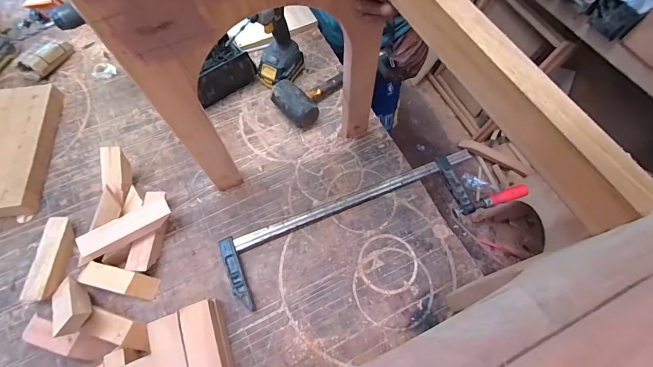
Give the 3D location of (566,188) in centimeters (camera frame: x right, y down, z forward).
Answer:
(21.4, 0.4, 28.7)

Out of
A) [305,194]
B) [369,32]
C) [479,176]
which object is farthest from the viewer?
[479,176]

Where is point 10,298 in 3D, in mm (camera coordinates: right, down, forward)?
(-610, 221, 620)

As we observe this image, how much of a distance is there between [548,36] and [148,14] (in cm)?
151.1

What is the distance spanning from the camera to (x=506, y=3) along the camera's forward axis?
1.431 m

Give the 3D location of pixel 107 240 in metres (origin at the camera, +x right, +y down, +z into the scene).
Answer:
(-0.417, 0.109, 0.613)

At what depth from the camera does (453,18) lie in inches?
12.99

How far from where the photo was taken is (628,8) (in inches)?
37.24

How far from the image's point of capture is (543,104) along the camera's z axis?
28.0cm

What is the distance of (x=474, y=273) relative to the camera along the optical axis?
2.073ft

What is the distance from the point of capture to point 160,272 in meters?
0.638

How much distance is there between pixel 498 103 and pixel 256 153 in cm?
54.7

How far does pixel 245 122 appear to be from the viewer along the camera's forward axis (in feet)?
2.600

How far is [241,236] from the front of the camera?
662 mm

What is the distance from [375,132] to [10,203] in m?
0.785

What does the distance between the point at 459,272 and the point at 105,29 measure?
668 mm

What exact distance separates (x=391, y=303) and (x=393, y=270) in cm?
6.2

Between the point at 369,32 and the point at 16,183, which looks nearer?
the point at 369,32

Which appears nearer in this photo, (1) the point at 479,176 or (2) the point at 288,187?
(2) the point at 288,187

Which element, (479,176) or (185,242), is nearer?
(185,242)

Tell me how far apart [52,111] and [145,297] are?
539 millimetres

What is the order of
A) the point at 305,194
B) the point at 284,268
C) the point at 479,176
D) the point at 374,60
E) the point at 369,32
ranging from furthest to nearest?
the point at 479,176, the point at 305,194, the point at 284,268, the point at 374,60, the point at 369,32

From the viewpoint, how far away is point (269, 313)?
1.990ft
